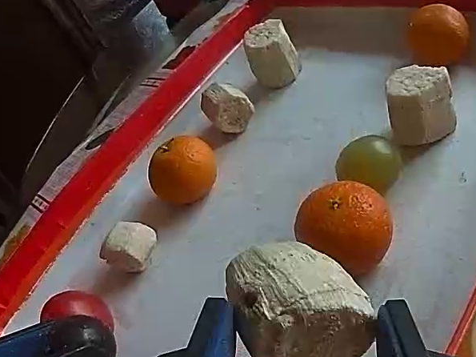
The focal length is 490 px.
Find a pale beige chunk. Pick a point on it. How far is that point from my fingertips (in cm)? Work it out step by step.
Where the fingertips would meet: at (305, 321), depth ~ 12.9 cm
Pale beige chunk: at (300, 311), depth ~ 11.1 cm
Ahead = object depth - fingertip depth = 11.1 - 12.9 = -1.8 cm
Right of the fingertips ~ -0.1 cm
Down from the fingertips ~ -0.7 cm
Straight-line distance = sqrt(ahead**2 + right**2 + down**2) = sqrt((-1.8)**2 + (-0.1)**2 + (-0.7)**2) = 1.9 cm
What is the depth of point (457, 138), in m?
0.215
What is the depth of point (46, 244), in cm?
23.4
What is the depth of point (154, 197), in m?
0.257
